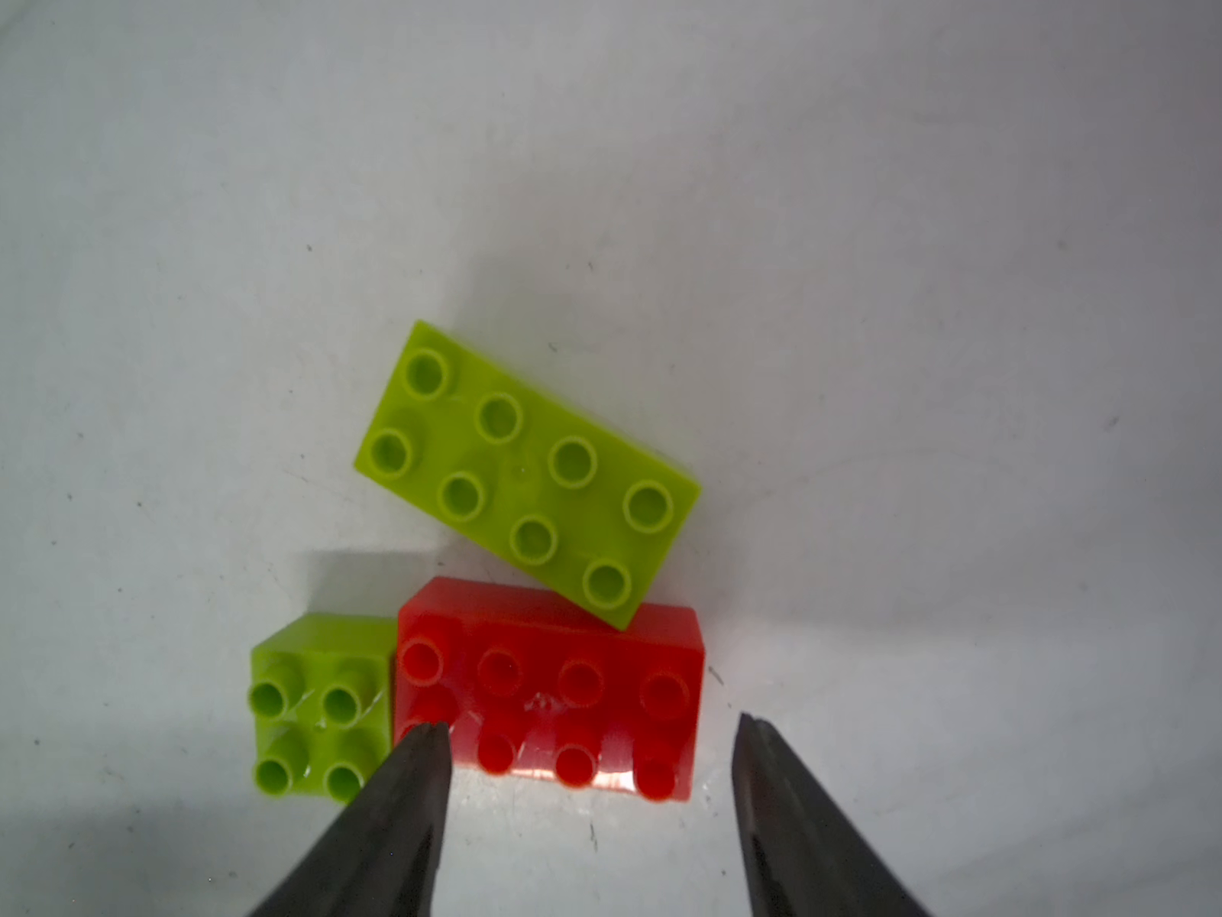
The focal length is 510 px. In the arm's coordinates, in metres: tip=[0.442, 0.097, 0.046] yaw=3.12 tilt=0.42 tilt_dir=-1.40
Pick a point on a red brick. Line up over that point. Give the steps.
Red brick: at (548, 689)
Spot straight below the gripper: (596, 718)
Offset right in the image ≈ -0.010 m
Offset up in the image ≈ 0.004 m
Image right, in the arm's axes = (cos(yaw), sin(yaw)) = (cos(3.12), sin(3.12)) = (-1.000, 0.022)
Image up, in the arm's axes = (-sin(yaw), cos(yaw)) = (-0.022, -1.000)
Move = offset right * image right + offset up * image up = -0.010 * (-1.000, 0.022) + 0.004 * (-0.022, -1.000) = (0.010, -0.004) m
New position = tip + move = (0.442, 0.097) + (0.010, -0.004) = (0.452, 0.093) m
Length of the move = sqrt(0.010^2 + (-0.004)^2) = 0.011 m
Lined up before the move (within 0.02 m)? 0.011 < 0.02, so yes
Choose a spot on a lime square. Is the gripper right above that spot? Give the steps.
Lime square: at (319, 708)
Spot straight below the gripper: (596, 718)
Offset right in the image ≈ -0.058 m
Offset up in the image ≈ 0.000 m
Image right, in the arm's axes = (cos(yaw), sin(yaw)) = (cos(3.12), sin(3.12)) = (-1.000, 0.022)
Image up, in the arm's axes = (-sin(yaw), cos(yaw)) = (-0.022, -1.000)
Move = offset right * image right + offset up * image up = -0.058 * (-1.000, 0.022) + 0.000 * (-0.022, -1.000) = (0.058, -0.001) m
New position = tip + move = (0.442, 0.097) + (0.058, -0.001) = (0.500, 0.096) m
Length of the move = sqrt(0.058^2 + (-0.001)^2) = 0.058 m
Lined up (within 0.02 m)? 0.058 >= 0.02, so no
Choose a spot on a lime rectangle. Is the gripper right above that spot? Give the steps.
Lime rectangle: at (525, 471)
Spot straight below the gripper: (596, 718)
Offset right in the image ≈ -0.014 m
Offset up in the image ≈ 0.047 m
Image right, in the arm's axes = (cos(yaw), sin(yaw)) = (cos(3.12), sin(3.12)) = (-1.000, 0.022)
Image up, in the arm's axes = (-sin(yaw), cos(yaw)) = (-0.022, -1.000)
Move = offset right * image right + offset up * image up = -0.014 * (-1.000, 0.022) + 0.047 * (-0.022, -1.000) = (0.013, -0.047) m
New position = tip + move = (0.442, 0.097) + (0.013, -0.047) = (0.455, 0.050) m
Length of the move = sqrt(0.013^2 + (-0.047)^2) = 0.049 m
Lined up (within 0.02 m)? 0.049 >= 0.02, so no
